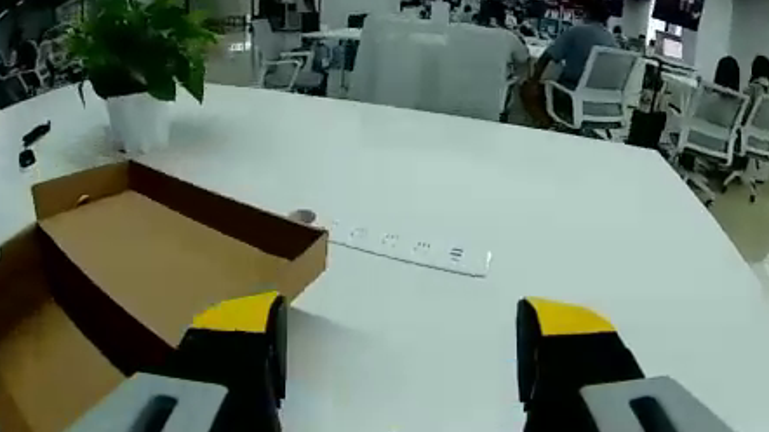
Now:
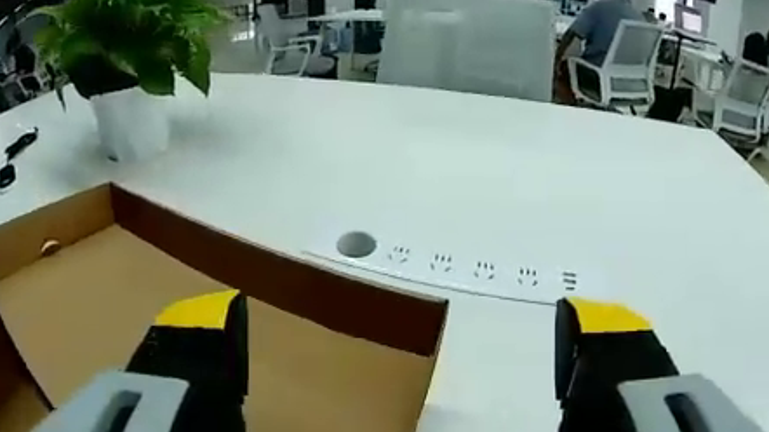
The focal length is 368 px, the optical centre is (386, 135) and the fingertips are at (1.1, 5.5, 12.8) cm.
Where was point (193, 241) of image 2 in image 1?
[199, 202]
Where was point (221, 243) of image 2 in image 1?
[222, 204]
